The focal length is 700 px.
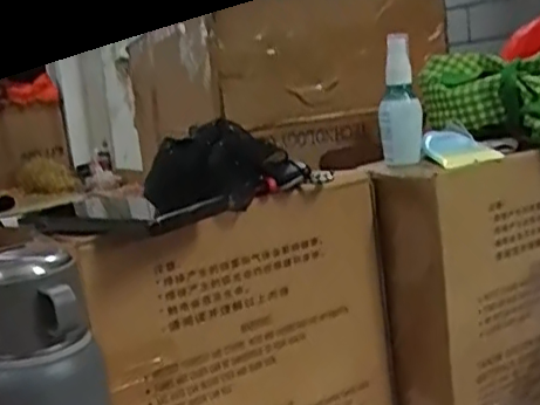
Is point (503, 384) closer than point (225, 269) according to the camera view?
No

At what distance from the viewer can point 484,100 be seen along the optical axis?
71.4 centimetres

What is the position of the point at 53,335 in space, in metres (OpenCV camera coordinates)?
(-0.129, 0.079, 0.416)

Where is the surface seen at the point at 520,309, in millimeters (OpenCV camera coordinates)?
(237, 101, 674)

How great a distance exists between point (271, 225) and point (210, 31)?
12.39 inches

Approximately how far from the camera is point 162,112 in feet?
3.56

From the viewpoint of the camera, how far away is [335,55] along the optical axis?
843 mm

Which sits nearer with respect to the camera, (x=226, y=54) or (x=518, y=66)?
(x=518, y=66)

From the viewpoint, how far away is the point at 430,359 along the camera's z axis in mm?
644

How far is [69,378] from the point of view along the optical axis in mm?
448

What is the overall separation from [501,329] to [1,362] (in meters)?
0.45

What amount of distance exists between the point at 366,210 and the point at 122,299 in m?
0.24

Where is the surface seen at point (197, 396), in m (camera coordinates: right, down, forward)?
(-0.059, 0.157, 0.570)

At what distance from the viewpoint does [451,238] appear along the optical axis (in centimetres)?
61.2

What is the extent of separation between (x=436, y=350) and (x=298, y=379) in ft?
0.42

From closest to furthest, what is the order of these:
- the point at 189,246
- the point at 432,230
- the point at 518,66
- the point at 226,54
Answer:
1. the point at 189,246
2. the point at 432,230
3. the point at 518,66
4. the point at 226,54

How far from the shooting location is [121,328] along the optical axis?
20.79 inches

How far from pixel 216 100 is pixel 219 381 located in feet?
1.24

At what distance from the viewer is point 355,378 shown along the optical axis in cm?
66.0

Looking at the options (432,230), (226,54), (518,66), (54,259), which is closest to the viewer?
(54,259)

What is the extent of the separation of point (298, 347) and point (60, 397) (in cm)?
23.3

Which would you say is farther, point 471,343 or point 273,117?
point 273,117

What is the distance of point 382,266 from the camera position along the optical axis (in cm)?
66.5
